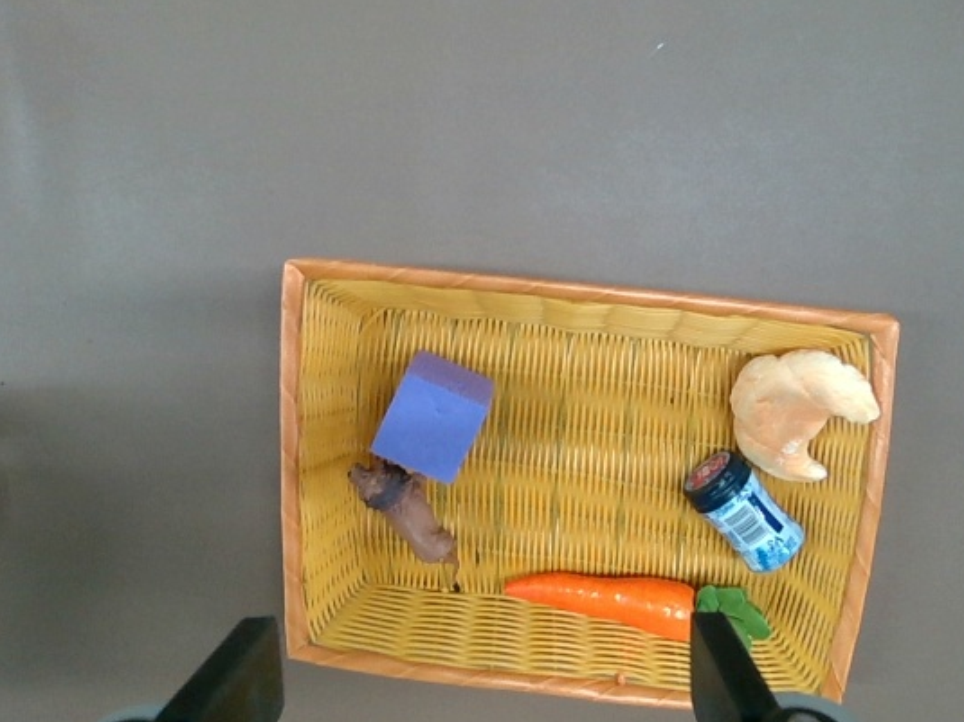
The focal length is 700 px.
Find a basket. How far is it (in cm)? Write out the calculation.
Pixel: (611, 377)
Endpoints: (283, 462), (877, 520)
Apparent size = √((877 - 283)² + (520 - 462)²) = 597 px
True size ≈ 39.3 cm
Depth = focal length · true size / apparent size = 700 · 39.3 / 597 = 46.1 cm
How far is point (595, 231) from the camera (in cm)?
49.5
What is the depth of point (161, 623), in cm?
56.5
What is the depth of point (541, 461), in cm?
52.0
